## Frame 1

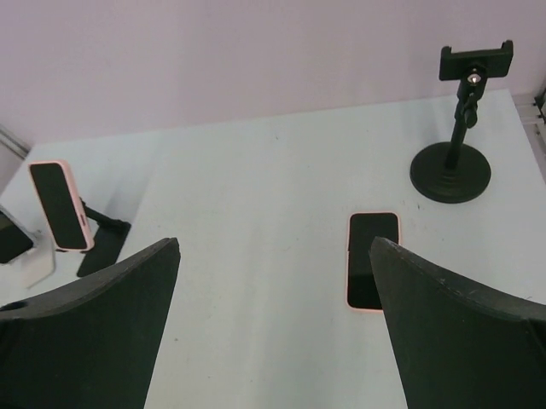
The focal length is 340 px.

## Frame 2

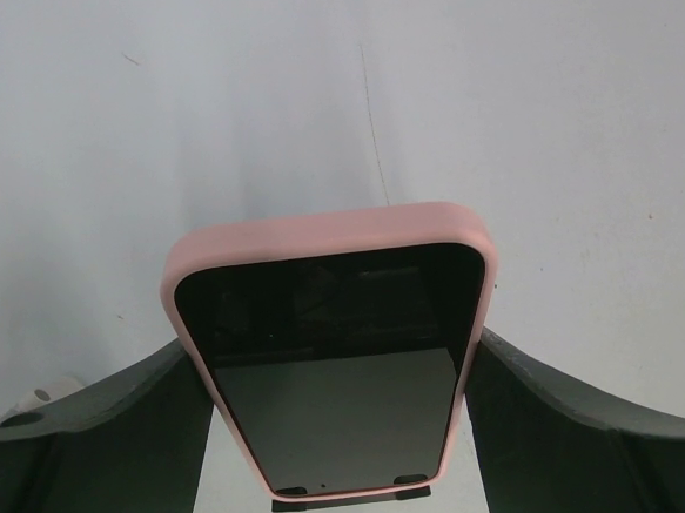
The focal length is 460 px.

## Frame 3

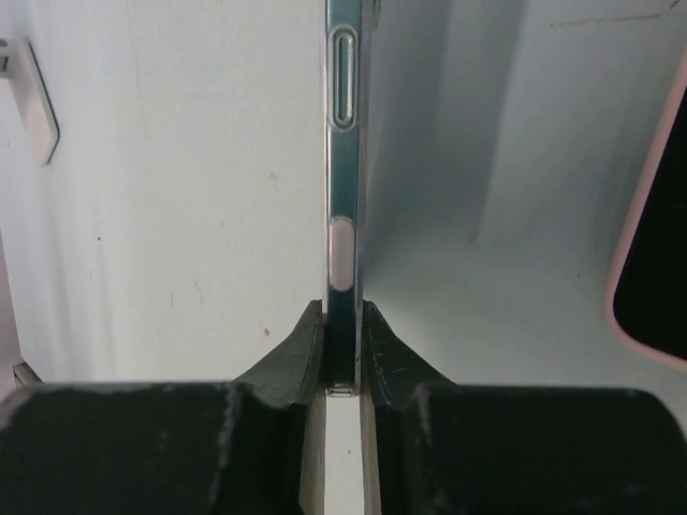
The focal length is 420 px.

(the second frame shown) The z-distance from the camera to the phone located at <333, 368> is 0.121 meters.
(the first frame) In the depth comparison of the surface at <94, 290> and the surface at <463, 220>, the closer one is the surface at <94, 290>.
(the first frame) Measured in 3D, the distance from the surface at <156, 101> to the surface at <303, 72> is 0.315 meters.
